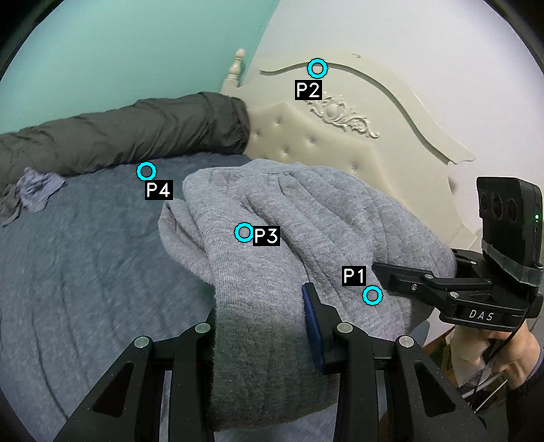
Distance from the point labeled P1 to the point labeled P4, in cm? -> 83.6 centimetres.
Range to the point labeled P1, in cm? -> 12.6 centimetres.
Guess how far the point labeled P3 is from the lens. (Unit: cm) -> 12.6 centimetres.
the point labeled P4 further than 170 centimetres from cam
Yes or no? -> No.
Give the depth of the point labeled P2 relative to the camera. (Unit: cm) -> 61.6 centimetres.
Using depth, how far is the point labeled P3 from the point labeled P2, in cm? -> 82.0 centimetres.
